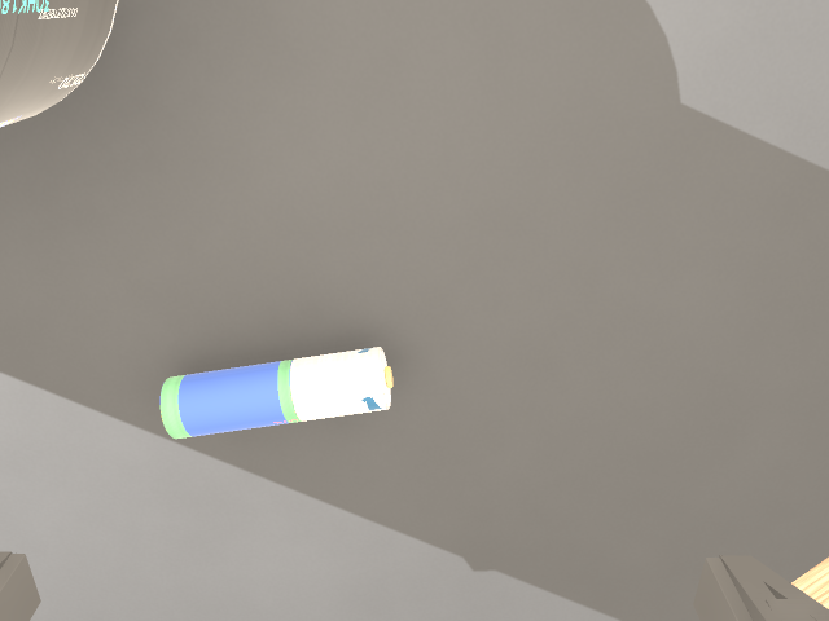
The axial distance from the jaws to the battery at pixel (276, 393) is 0.054 m.
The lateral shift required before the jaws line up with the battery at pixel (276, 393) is 0.023 m to the left.
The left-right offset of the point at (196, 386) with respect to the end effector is 0.042 m to the left.
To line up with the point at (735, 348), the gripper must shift right.
